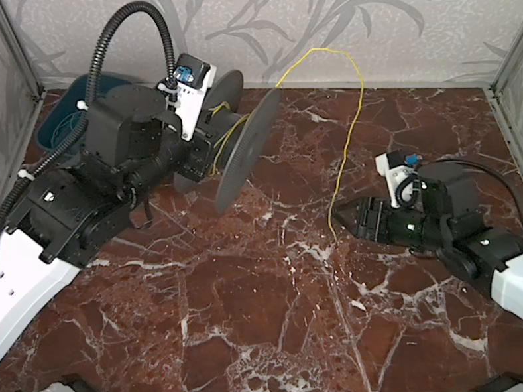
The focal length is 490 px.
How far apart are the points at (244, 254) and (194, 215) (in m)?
0.136
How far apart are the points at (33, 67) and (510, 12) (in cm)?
114.8
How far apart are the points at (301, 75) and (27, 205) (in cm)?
91.4
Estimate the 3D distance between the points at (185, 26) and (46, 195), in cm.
76.5
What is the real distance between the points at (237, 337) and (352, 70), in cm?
71.4
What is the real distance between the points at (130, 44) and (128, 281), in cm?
56.6
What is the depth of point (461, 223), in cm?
63.2
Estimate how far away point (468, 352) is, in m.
0.837
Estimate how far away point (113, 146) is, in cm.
44.0
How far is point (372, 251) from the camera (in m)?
0.957
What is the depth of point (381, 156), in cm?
77.9
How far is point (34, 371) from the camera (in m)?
0.814
